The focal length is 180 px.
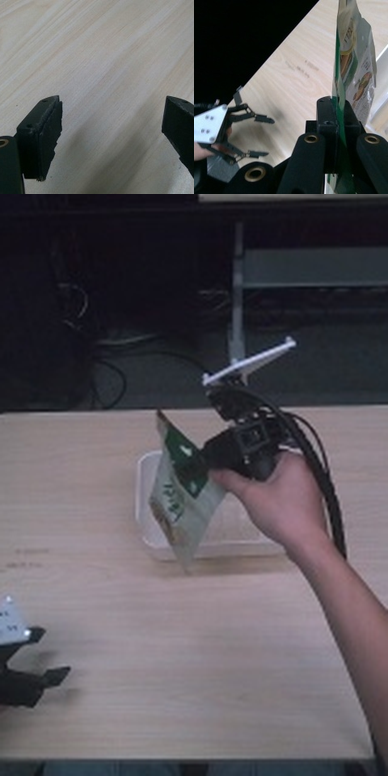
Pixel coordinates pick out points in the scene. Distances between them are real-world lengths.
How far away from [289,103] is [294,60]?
0.118 meters

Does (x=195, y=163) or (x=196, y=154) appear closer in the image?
(x=196, y=154)

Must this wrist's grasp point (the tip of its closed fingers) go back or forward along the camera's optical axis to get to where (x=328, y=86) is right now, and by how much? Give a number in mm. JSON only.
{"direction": "forward", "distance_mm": 257}

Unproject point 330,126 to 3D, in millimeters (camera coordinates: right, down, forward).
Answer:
(18, 13, 77)

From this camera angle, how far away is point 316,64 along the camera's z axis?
0.406 metres

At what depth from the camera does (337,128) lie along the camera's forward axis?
3.03 inches

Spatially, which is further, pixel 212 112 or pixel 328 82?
pixel 328 82

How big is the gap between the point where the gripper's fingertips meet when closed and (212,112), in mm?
244

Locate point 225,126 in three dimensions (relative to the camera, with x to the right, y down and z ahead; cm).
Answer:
(-11.4, 5.2, 32.8)

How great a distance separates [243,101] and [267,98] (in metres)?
0.084

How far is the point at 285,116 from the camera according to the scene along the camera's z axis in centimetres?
40.2

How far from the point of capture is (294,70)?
438 mm

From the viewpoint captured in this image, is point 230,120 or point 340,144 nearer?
point 340,144

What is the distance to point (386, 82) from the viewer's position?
0.956ft

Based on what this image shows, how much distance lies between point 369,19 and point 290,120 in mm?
285

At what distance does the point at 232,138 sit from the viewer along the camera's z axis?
0.475 m

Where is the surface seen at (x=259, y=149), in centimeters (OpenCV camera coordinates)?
(-6.9, 12.0, 41.1)

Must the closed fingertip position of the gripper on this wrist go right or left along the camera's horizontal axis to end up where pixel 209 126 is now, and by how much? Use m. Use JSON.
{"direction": "left", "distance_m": 0.152}

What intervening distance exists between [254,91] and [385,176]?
0.465 metres

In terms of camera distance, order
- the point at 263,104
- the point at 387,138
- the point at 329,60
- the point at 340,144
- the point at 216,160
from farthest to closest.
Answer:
the point at 216,160 > the point at 263,104 > the point at 329,60 > the point at 387,138 > the point at 340,144

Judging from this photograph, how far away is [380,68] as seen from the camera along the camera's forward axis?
254 millimetres

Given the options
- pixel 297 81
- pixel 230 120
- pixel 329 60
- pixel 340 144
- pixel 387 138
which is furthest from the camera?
pixel 297 81

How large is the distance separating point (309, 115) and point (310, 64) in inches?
4.95

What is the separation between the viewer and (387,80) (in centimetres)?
28.9

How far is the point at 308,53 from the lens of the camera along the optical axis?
1.426 feet

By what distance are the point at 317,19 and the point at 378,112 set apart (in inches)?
11.76

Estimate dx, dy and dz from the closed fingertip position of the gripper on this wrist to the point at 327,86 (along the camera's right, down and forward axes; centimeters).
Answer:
(5.6, -2.8, 25.7)
